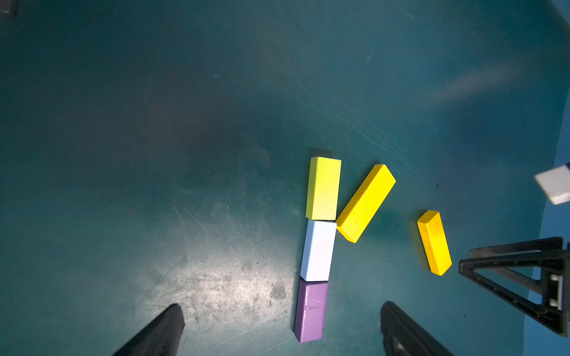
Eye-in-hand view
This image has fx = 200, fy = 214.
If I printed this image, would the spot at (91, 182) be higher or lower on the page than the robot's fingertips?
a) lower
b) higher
b)

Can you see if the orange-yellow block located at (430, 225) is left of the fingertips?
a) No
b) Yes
a)

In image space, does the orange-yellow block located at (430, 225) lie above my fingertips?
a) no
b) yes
b)

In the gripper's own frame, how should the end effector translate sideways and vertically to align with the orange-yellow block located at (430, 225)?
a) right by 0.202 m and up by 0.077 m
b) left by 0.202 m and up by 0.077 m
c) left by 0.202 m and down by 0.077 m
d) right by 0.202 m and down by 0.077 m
d)

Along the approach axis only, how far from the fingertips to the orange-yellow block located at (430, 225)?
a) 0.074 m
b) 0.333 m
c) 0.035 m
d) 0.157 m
d)

